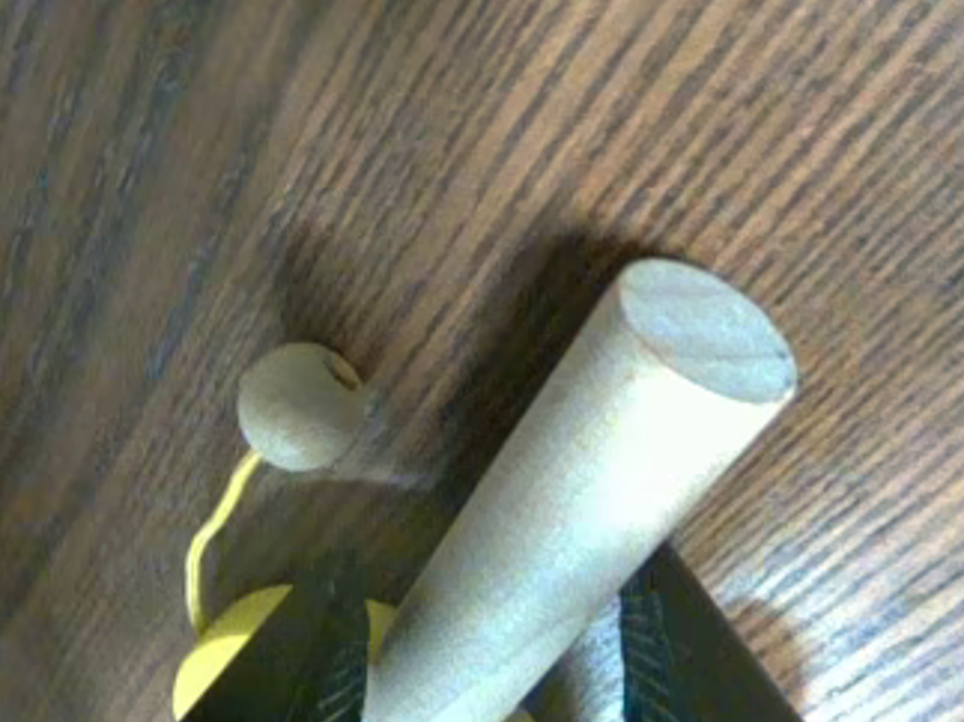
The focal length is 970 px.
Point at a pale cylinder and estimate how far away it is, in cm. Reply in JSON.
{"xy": [667, 392], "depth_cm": 7.0}
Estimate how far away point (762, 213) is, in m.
0.079
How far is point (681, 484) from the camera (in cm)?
7.4
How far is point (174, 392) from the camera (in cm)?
10.9
